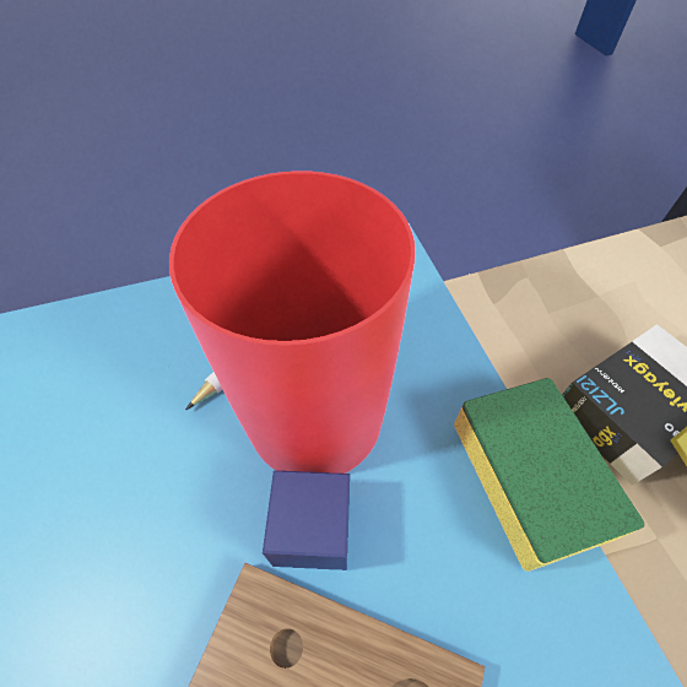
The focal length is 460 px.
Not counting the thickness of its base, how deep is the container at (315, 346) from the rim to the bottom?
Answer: 17.1 cm.
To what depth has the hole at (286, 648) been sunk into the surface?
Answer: 1.2 cm.
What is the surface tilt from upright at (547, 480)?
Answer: 90°.
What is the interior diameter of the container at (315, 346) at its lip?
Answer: 10.8 cm.
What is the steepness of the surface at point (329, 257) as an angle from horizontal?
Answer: 89°.
